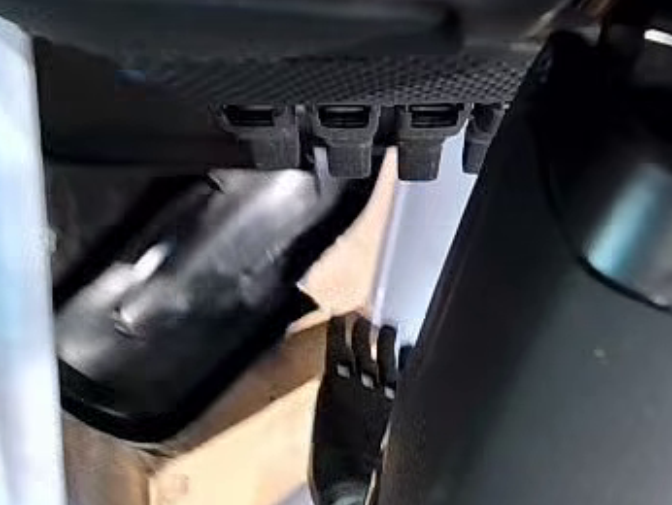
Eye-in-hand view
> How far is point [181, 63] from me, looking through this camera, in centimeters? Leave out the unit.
8.6
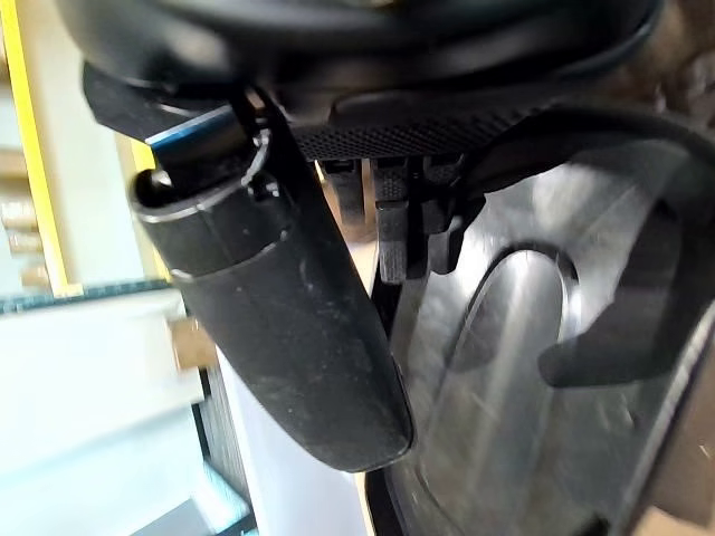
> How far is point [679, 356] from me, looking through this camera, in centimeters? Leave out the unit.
10.2
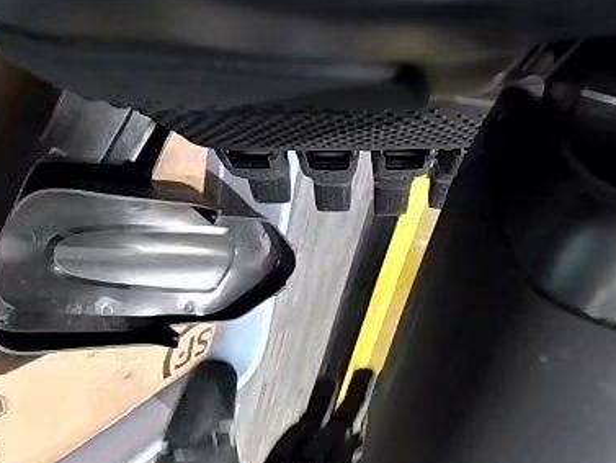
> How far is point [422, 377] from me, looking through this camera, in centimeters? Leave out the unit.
7.0
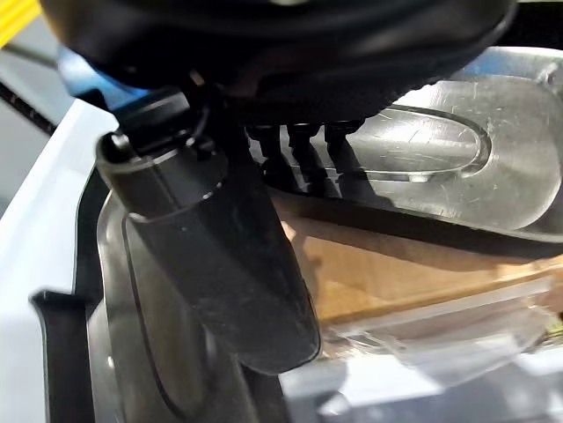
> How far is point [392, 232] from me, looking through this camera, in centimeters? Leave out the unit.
11.0
